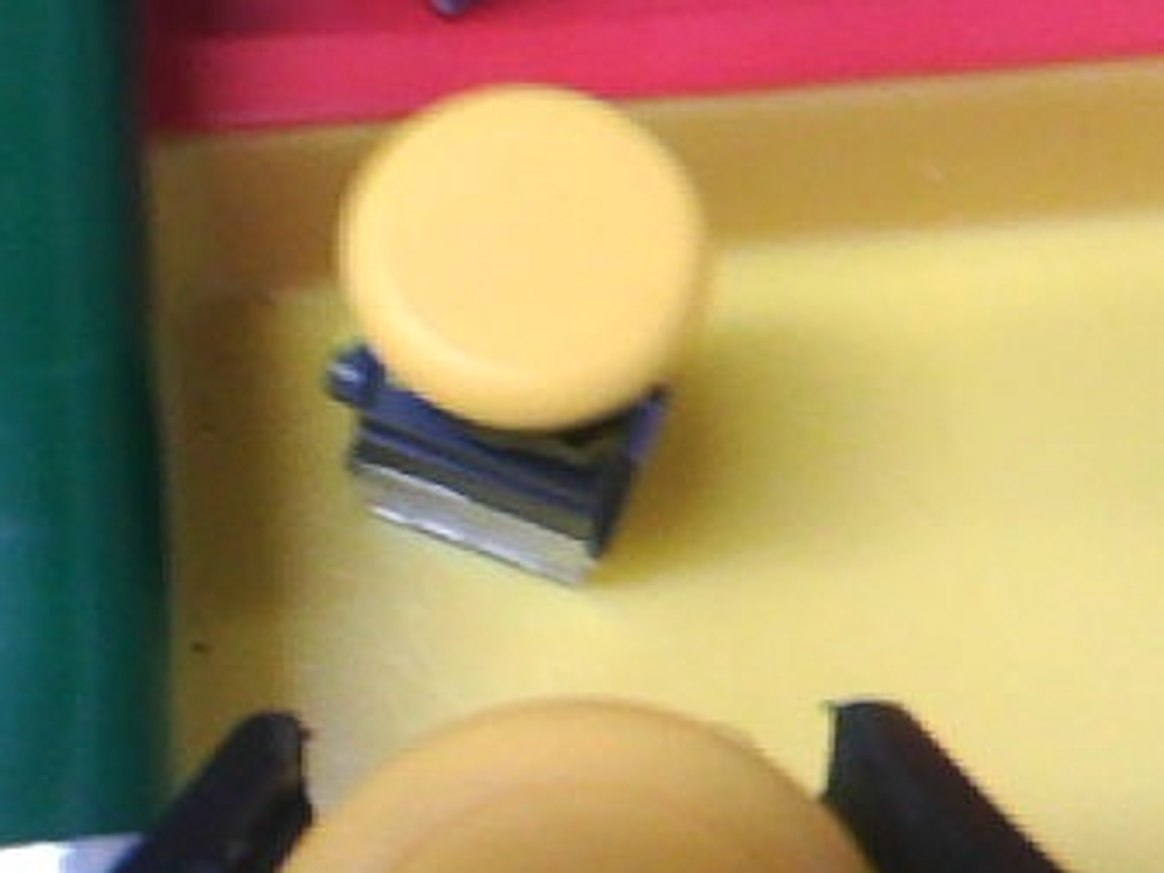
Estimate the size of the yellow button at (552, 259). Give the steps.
True size ≈ 3.8 cm
Edges: (341, 259), (704, 259)
Size in the image = 704 - 341 = 363 px
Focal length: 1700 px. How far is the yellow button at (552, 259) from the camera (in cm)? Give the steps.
Distance = focal length * true size / size in the image = 1700 * 3.8 / 363 = 17.8 cm
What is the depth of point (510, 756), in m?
0.093
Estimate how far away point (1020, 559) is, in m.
0.247
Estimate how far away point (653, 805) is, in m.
0.090
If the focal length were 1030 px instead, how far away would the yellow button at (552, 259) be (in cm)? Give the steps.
Distance = focal length * true size / size in the image = 1030 * 3.8 / 363 = 10.8 cm
